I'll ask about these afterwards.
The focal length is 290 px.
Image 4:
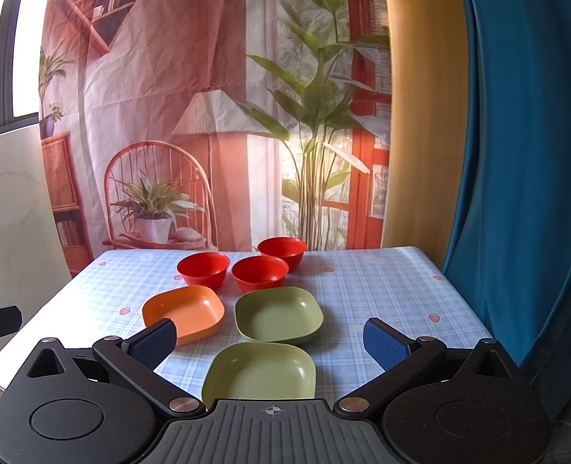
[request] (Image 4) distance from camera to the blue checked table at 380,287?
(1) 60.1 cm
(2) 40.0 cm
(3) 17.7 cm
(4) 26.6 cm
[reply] 1
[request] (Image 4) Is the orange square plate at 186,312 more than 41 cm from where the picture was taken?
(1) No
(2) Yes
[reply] 2
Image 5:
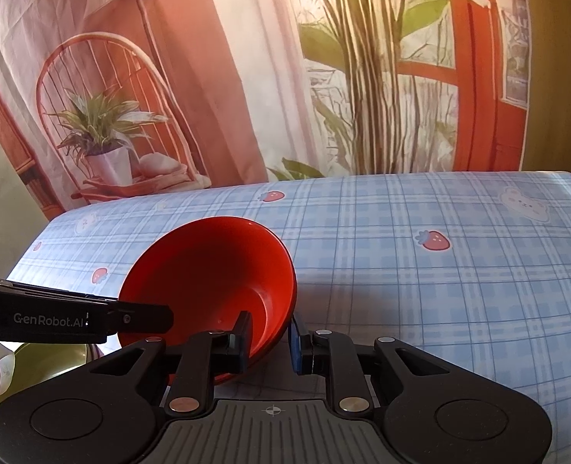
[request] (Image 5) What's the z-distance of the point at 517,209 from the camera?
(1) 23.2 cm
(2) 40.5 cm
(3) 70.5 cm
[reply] 1
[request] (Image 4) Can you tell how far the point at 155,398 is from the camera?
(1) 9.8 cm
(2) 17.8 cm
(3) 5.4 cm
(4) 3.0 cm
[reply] 3
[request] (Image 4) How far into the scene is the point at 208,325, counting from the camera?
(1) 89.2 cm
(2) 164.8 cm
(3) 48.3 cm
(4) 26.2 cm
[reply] 3
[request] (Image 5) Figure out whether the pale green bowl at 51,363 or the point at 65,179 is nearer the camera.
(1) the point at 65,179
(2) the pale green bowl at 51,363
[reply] 2
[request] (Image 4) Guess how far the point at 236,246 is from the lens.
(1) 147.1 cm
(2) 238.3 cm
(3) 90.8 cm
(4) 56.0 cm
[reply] 3
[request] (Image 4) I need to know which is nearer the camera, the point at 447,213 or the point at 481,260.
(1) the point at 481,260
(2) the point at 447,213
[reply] 1
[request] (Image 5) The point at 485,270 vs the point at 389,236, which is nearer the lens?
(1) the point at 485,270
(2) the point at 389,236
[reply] 1
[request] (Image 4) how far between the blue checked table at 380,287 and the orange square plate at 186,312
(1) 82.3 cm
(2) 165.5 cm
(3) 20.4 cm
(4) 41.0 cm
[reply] 4
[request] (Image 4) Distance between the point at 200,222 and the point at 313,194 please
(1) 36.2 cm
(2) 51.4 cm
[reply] 1
